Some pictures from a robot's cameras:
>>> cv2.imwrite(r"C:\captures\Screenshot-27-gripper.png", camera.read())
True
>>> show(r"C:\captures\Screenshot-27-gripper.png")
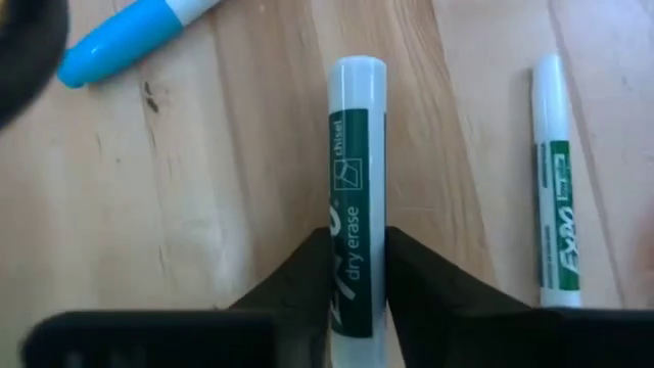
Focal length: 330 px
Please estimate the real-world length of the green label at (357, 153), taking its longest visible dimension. 5.9 centimetres
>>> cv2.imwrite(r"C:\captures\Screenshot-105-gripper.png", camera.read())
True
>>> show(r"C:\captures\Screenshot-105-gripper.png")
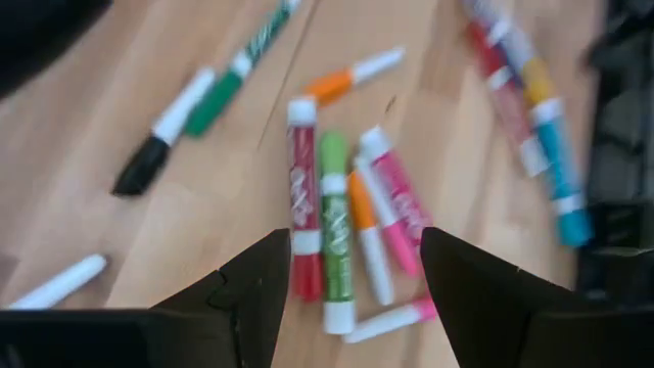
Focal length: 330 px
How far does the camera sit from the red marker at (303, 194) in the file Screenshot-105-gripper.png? 20.0 centimetres
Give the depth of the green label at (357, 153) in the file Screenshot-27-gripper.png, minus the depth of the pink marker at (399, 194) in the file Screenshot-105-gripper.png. -13.2 centimetres
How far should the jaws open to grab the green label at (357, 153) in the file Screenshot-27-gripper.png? 1.0 centimetres
